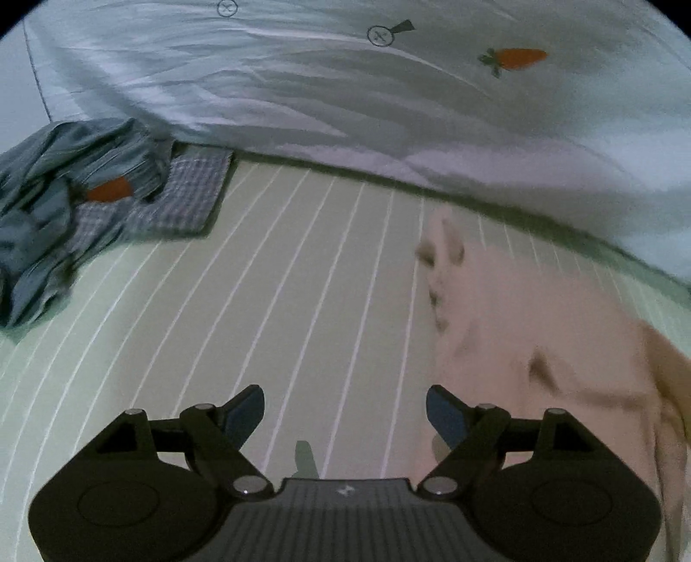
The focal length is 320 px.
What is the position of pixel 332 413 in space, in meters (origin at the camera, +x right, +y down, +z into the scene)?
(-0.009, 0.070, 0.215)

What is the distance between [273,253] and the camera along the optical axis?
299 millimetres

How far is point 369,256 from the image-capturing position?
30.7cm

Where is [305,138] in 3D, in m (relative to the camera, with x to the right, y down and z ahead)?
(-0.052, -0.221, 0.367)

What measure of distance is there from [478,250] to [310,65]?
28.8cm

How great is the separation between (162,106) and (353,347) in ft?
1.416

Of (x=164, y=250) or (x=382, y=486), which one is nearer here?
(x=382, y=486)

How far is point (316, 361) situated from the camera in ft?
0.780

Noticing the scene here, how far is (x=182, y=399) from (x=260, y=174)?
11.77 inches

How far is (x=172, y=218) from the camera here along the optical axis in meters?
0.296

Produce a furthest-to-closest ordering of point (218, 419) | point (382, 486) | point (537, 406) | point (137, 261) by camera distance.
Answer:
point (137, 261) > point (537, 406) > point (218, 419) > point (382, 486)

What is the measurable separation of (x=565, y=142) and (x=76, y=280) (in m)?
0.573

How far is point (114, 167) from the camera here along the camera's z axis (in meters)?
0.273

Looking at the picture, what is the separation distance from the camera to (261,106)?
0.338 meters

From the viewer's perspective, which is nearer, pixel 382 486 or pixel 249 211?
pixel 382 486

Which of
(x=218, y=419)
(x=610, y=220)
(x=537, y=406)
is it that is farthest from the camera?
(x=610, y=220)

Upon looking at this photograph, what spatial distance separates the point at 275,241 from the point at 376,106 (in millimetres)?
197

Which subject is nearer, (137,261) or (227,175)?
(137,261)

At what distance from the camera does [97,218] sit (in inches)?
10.76

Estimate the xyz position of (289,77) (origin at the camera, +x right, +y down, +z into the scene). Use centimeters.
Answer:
(-6.7, -27.8, 30.3)

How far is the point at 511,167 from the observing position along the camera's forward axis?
12.59 inches

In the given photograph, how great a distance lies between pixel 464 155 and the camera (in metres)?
0.333

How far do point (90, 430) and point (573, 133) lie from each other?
553mm
